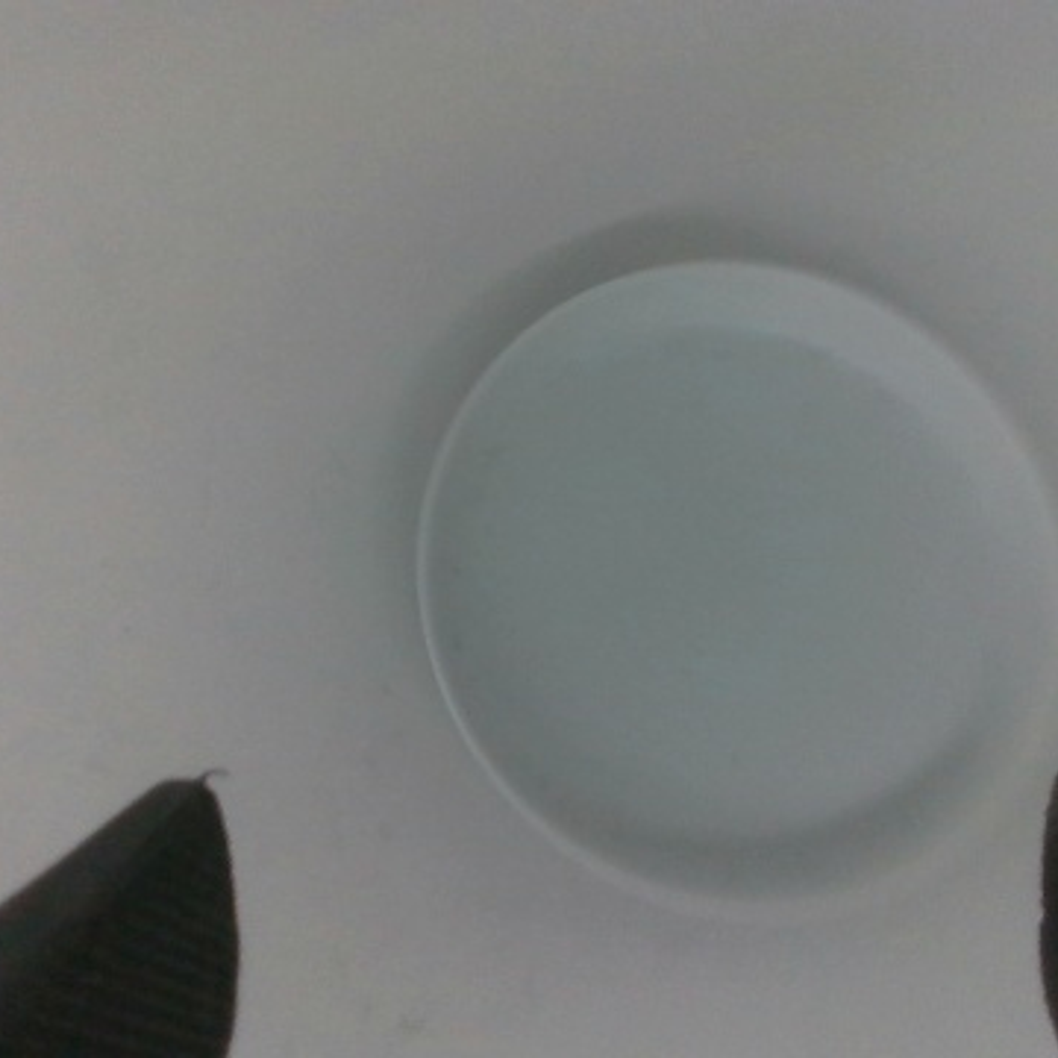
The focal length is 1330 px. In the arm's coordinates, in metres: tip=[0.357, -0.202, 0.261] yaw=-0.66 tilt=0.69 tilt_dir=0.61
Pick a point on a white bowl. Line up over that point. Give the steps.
White bowl: pixel (745, 574)
Spot straight below the gripper: (412, 898)
Gap right in the image ≈ 0.095 m
Gap up in the image ≈ 0.086 m
Image right, in the arm's axes = (cos(yaw), sin(yaw)) = (cos(-0.66), sin(-0.66)) = (0.790, -0.613)
Image up, in the arm's axes = (-sin(yaw), cos(yaw)) = (0.613, 0.790)
Move = gap right × image right + gap up × image up = 0.095 × (0.790, -0.613) + 0.086 × (0.613, 0.790) = (0.128, 0.010) m
Goal = tip + move = (0.357, -0.202) + (0.128, 0.010) = (0.485, -0.192) m
Length of the move = √(0.128² + 0.010²) = 0.128 m
Lined up to begin with (within 0.02 m)? 0.128 ≥ 0.02, so no
